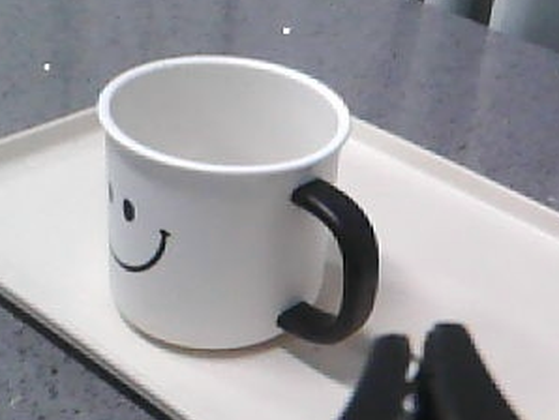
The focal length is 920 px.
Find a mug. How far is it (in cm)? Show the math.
Position in the image: (222, 145)
Edges: (229, 57), (249, 343)
Size in pixels = sqrt((249 - 229)^2 + (343 - 57)^2) = 287 px
Actual size: about 11.8 cm
Depth = focal length * actual size / size in pixels = 920 * 11.8 / 287 = 37.8 cm
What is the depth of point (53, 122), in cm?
47.4
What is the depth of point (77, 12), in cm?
63.1
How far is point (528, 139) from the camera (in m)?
0.565
